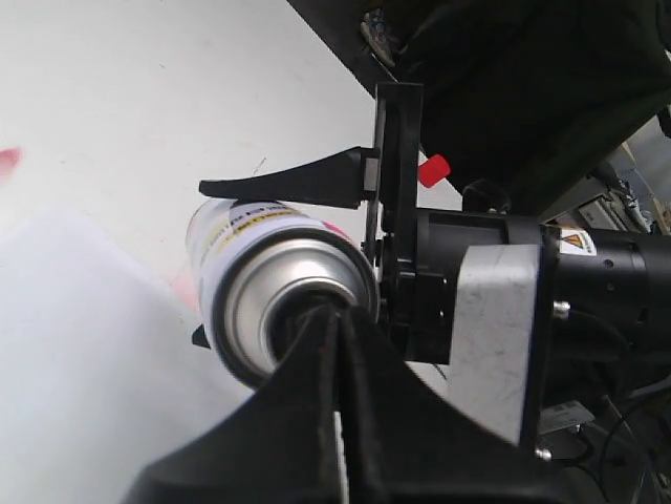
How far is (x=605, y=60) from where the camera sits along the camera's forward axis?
4.911 ft

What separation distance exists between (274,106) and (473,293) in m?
0.415

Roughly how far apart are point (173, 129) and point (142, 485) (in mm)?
388

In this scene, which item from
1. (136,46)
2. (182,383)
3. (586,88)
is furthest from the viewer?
(586,88)

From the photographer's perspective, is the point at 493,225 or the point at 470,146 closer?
the point at 493,225

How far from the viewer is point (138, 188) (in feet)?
1.182

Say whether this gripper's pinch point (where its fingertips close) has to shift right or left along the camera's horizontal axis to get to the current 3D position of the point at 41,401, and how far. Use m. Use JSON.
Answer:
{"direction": "left", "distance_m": 0.147}

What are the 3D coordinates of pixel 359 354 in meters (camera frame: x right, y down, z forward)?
(0.005, 0.023, 0.094)

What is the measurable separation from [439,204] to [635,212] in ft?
9.400

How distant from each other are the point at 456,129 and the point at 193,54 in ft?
5.056

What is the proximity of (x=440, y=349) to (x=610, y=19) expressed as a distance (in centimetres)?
157.5

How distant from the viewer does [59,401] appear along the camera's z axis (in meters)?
0.264

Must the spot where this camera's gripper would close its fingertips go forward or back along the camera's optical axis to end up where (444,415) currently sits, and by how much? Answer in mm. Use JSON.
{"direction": "back", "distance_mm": 46}

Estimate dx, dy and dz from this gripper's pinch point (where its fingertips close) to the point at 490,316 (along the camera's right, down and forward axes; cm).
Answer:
(4.5, -0.6, 3.5)

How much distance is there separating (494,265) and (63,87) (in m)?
0.324

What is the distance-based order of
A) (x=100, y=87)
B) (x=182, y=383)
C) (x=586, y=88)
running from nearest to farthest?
(x=182, y=383), (x=100, y=87), (x=586, y=88)

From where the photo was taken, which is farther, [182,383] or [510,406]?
[182,383]

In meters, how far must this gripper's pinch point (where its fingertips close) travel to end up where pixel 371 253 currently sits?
0.123

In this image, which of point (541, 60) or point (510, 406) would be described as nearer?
point (510, 406)

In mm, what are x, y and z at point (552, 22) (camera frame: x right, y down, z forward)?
(671, -633, 1603)

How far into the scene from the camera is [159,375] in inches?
12.14

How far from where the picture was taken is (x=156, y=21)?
0.459m

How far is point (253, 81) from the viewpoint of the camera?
52.5 cm

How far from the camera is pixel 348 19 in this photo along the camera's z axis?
9.563ft

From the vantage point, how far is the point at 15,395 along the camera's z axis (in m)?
0.252

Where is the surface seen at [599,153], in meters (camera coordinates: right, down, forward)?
(0.814, -0.229, 1.597)

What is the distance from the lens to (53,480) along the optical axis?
0.247 meters
